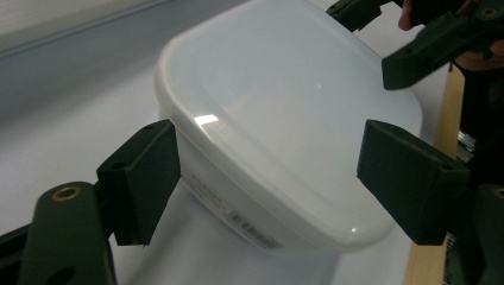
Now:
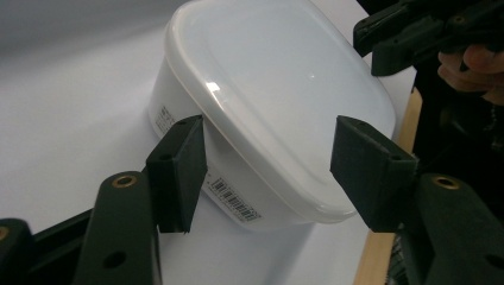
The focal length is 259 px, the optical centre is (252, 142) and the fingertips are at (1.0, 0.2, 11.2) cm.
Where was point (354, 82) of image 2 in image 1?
[372, 85]
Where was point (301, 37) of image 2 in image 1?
[300, 45]
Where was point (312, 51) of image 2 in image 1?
[314, 58]
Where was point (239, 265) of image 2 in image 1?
out of view
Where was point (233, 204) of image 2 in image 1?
[253, 235]
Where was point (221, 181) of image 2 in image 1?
[235, 213]
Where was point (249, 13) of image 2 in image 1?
[240, 33]
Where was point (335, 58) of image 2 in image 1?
[346, 61]
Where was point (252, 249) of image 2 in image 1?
[280, 275]
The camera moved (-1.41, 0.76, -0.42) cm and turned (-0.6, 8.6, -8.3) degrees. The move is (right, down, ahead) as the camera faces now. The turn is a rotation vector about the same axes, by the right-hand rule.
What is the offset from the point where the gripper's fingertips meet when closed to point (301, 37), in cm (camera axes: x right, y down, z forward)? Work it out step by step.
Same point in image 1: (300, 45)
Lens distortion: small
With the camera's turn undone = (300, 45) rotated by (0.6, -8.6, 8.3) degrees = (274, 49)
Disparity in x = 274 - 301 = -27 px
Pixels from centre = 274 - 252 = 22 px
Depth = (focal length * move right - pixels from centre * move ahead) / disparity = (259 * (-1.41) - 22 * (-0.42)) / (-27) = (-365.19 - (-9.24)) / (-27) = -355.95 / (-27) = 13.2 cm
Right of the camera = (x - centre x) * depth / focal length = (301 - 252) * 13.2 / 259 = 2.5 cm
Down from the camera = (y - centre y) * depth / focal length = (37 - 142) * 13.2 / 259 = -5.4 cm
Offset = (right, down, depth) - fingertips = (2.5, -5.4, 13.2) - (1.0, 0.2, 11.2) = (1.5, -5.6, 2.0) cm
Between the fingers? no
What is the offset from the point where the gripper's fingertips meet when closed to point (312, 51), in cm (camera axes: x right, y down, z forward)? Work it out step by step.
Same point in image 1: (314, 58)
Lens distortion: small
With the camera's turn undone = (314, 58) rotated by (0.6, -8.6, 8.3) degrees = (286, 64)
Disparity in x = 286 - 312 = -26 px
Pixels from centre = 286 - 252 = 34 px
Depth = (focal length * move right - pixels from centre * move ahead) / disparity = (259 * (-1.41) - 34 * (-0.42)) / (-26) = (-365.19 - (-14.28)) / (-26) = -350.91 / (-26) = 13.5 cm
Right of the camera = (x - centre x) * depth / focal length = (312 - 252) * 13.5 / 259 = 3.1 cm
Down from the camera = (y - centre y) * depth / focal length = (51 - 142) * 13.5 / 259 = -4.7 cm
Offset = (right, down, depth) - fingertips = (3.1, -4.7, 13.5) - (1.0, 0.2, 11.2) = (2.1, -4.9, 2.3) cm
Between the fingers? no
